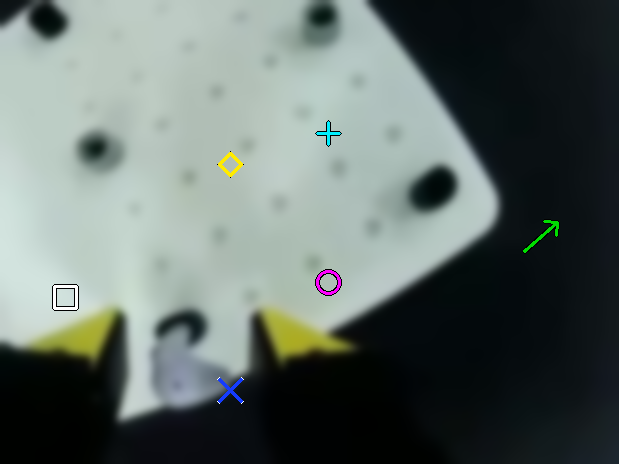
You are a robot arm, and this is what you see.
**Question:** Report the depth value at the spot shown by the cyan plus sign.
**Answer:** 12.9 cm

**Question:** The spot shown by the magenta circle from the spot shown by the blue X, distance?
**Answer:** 4.4 cm

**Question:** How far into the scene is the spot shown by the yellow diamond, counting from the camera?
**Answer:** 12.8 cm

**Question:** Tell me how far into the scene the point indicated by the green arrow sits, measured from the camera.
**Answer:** 13.2 cm

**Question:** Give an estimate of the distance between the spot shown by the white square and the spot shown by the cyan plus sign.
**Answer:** 9.8 cm

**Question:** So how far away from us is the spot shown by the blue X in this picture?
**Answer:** 12.8 cm

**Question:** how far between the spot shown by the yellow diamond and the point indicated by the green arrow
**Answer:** 11.0 cm

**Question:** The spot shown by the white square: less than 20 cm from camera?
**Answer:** yes

